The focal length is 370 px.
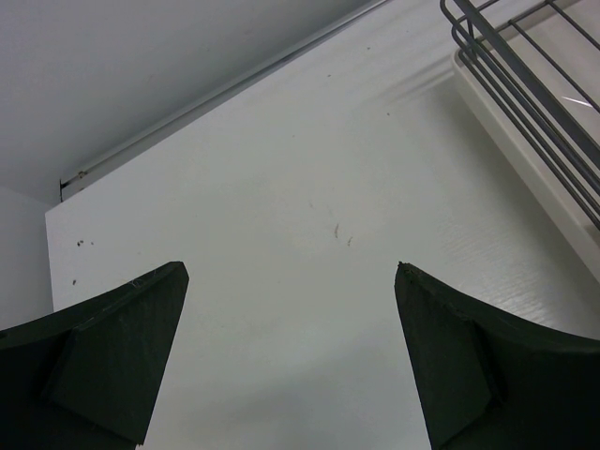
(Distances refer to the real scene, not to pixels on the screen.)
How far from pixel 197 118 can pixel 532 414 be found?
18.73 inches

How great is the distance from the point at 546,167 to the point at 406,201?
0.110 metres

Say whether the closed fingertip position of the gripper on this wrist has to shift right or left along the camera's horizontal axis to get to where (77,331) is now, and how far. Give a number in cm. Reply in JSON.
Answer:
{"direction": "left", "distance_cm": 4.3}

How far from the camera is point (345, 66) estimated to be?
0.401 metres

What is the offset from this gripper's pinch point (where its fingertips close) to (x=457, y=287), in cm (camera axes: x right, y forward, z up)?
(13.2, 14.9, -3.2)

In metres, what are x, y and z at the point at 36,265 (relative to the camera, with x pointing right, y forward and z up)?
(-0.378, 0.514, -0.057)

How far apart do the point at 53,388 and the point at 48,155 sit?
0.550m

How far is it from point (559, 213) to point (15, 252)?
633 millimetres

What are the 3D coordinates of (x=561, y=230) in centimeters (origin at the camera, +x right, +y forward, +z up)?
(19.3, 27.2, -0.3)

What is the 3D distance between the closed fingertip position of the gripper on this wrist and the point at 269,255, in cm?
21.6

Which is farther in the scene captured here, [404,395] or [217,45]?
[217,45]

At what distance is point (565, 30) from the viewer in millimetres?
309

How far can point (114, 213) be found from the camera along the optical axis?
45.1 centimetres

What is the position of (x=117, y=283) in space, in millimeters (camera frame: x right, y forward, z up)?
(-212, 417, -66)

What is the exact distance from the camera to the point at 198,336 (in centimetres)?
36.3

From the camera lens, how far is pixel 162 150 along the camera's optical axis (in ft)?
1.495

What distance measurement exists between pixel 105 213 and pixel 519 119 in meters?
0.457

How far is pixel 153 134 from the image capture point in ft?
1.615

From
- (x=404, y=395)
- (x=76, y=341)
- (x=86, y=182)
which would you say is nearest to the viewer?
(x=76, y=341)

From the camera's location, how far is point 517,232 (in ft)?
0.969

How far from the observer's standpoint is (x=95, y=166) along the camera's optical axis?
0.519 m

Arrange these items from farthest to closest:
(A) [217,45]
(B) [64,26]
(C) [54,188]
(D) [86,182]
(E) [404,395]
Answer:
(C) [54,188]
(D) [86,182]
(A) [217,45]
(B) [64,26]
(E) [404,395]

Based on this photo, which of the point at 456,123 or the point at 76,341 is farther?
the point at 456,123

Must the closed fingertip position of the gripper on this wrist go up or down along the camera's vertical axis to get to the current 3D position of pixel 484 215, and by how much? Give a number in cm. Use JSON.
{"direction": "up", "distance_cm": 2.7}

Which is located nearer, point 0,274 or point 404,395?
point 404,395

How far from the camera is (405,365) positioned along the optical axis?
0.965 feet

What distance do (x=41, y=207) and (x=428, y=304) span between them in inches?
25.78
